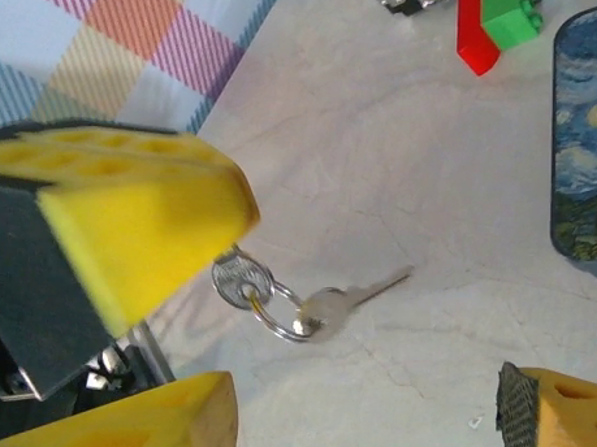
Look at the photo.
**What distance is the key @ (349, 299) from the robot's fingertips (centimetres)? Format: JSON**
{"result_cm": 29.2}

